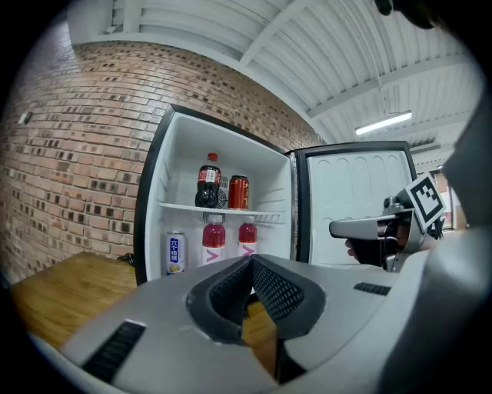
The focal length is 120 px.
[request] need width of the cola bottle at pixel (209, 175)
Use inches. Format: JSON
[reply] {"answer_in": 2.3}
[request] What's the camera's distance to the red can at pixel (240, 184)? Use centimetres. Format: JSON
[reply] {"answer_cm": 36.0}
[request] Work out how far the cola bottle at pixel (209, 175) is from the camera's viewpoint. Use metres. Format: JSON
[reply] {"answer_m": 0.291}
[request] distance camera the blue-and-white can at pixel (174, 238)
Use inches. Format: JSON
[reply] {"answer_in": 9.8}
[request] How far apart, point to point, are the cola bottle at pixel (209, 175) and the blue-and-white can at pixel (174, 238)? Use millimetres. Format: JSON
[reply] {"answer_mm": 182}
